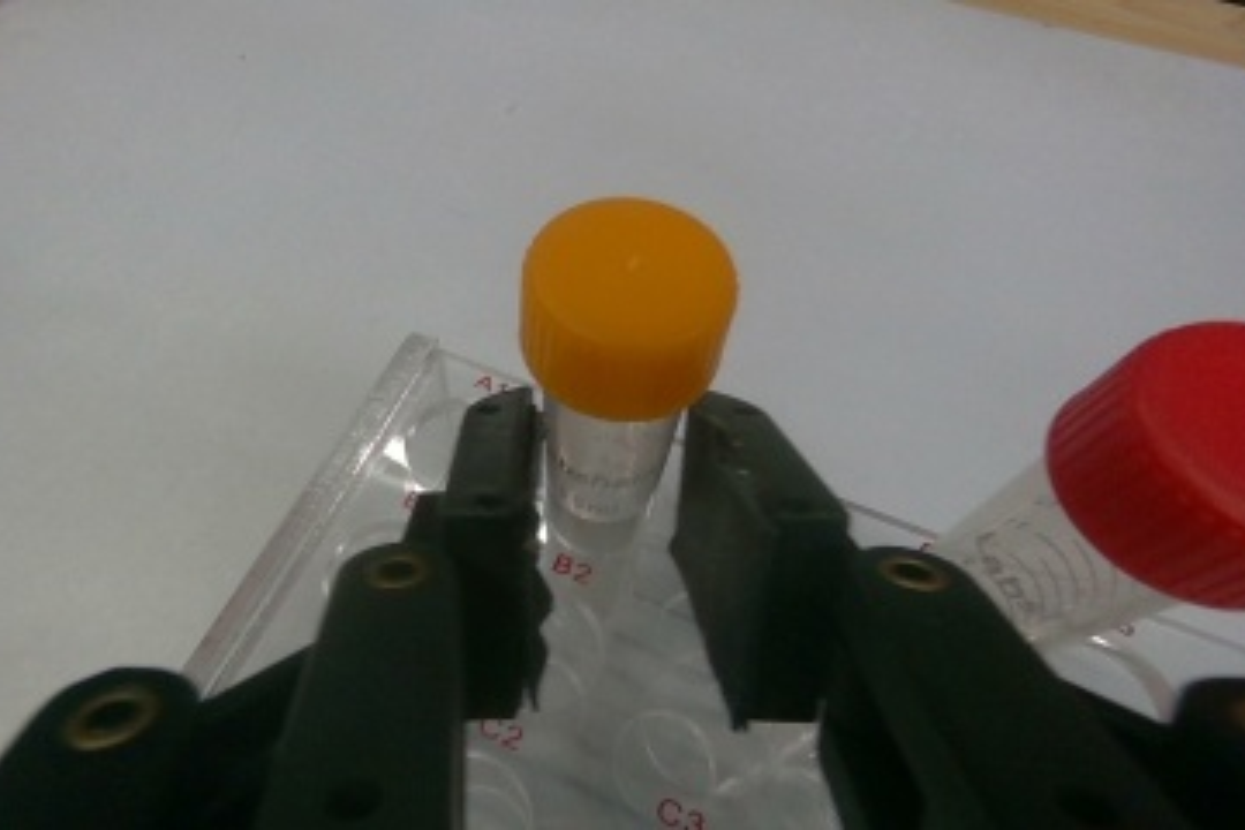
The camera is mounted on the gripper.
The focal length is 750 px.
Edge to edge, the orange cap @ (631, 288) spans 1.6cm.
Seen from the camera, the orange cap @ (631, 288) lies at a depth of 5.9cm.
